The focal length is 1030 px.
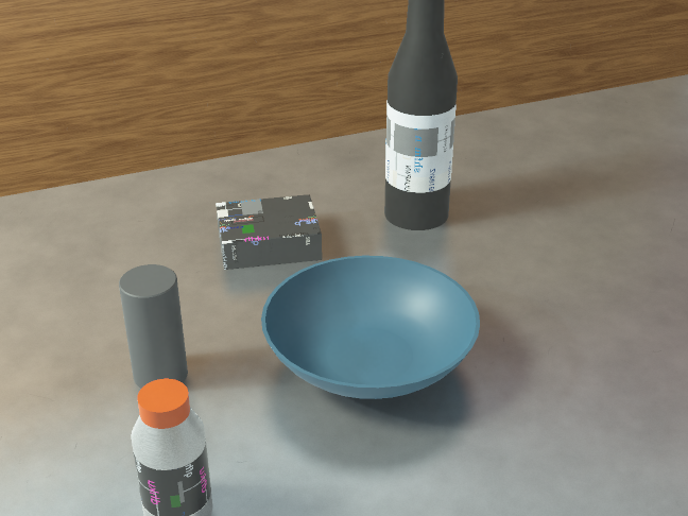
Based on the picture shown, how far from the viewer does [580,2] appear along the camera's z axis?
1.443m

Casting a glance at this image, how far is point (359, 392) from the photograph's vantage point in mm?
702

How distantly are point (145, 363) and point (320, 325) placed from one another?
0.473 ft

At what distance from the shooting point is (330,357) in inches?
30.74

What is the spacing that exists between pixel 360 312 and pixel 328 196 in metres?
0.198

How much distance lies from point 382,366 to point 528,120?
0.456 m

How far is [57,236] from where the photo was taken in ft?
3.055

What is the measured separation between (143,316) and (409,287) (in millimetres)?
221

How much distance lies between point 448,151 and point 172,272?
0.298 metres

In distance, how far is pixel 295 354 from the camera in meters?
0.770

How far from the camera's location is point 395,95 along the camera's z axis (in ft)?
2.875

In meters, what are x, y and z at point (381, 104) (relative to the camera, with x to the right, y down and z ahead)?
(0.052, -0.211, 1.413)

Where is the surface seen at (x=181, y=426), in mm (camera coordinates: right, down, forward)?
(-96, 100, 604)

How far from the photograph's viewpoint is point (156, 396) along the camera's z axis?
0.603 m

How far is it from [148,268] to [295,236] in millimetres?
178

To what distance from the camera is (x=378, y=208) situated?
0.970 metres

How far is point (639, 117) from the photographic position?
3.708 feet

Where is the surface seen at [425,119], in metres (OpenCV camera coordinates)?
(0.069, -0.118, 0.876)
